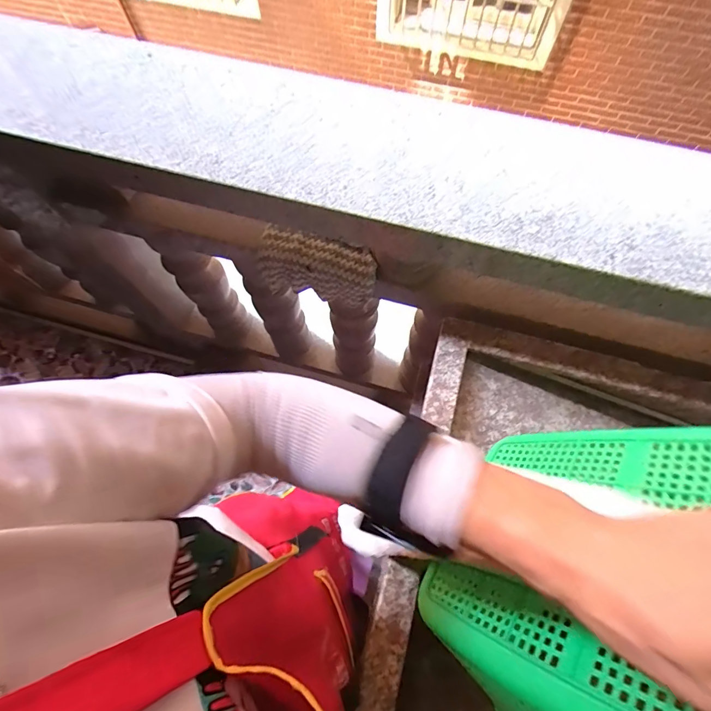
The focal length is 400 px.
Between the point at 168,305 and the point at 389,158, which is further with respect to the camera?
the point at 168,305

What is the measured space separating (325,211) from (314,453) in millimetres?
314

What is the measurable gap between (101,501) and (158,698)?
0.271ft

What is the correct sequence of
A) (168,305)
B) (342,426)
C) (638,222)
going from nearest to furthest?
(342,426), (638,222), (168,305)

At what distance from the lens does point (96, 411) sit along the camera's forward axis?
0.595ft

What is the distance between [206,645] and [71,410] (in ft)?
0.41

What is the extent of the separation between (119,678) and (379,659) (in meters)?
0.36

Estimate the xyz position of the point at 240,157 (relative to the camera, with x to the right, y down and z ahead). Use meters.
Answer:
(-0.137, -0.236, 0.470)

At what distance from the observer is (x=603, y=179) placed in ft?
1.48

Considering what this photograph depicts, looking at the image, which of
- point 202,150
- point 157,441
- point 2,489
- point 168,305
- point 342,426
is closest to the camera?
point 2,489

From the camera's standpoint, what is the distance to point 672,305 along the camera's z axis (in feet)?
1.38

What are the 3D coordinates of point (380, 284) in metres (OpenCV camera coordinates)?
(0.039, -0.112, 0.624)

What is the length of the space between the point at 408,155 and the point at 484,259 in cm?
15.7

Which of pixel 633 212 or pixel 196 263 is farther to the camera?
pixel 196 263

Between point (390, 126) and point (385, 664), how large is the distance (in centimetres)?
62.2

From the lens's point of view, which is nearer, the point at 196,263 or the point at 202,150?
the point at 202,150

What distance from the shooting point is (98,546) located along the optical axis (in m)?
0.17

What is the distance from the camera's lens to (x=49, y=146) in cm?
47.1

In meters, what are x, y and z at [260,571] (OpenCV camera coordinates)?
(-0.060, 0.136, 0.249)

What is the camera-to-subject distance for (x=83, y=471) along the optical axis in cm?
16.7

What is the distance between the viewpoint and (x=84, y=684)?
0.470ft

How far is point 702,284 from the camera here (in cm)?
40.1

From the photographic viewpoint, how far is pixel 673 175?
0.45m
